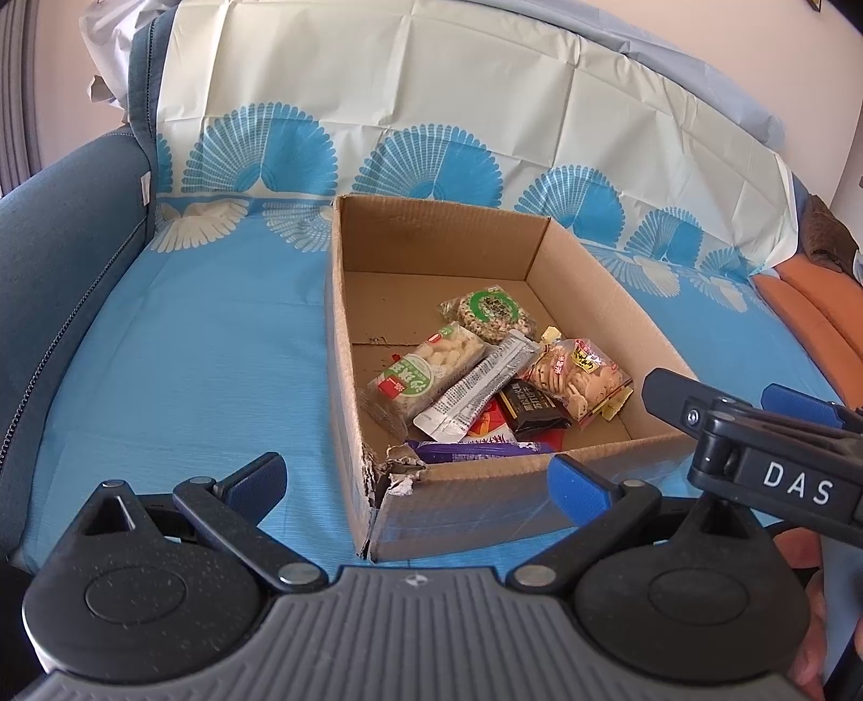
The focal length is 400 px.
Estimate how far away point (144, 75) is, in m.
0.417
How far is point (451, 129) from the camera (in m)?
0.605
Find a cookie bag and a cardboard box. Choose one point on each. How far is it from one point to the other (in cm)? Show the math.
Cookie bag: at (486, 313), depth ≈ 42.8 cm
Cardboard box: at (403, 256), depth ≈ 48.7 cm
Difference in the image plane ≈ 12.1 cm
Depth difference = 48.7 − 42.8 = 5.9 cm
Total distance = √(difference in the image plane² + depth difference²) = √(12.1² + 5.9²) = 13.5 cm
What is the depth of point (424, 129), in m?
0.596
